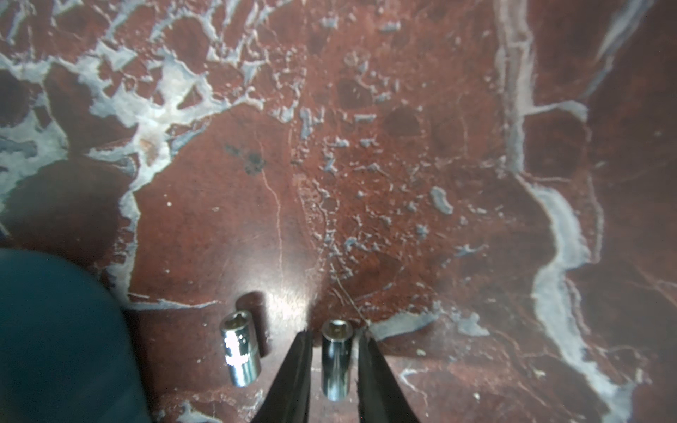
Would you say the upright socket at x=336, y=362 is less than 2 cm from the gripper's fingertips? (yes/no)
Yes
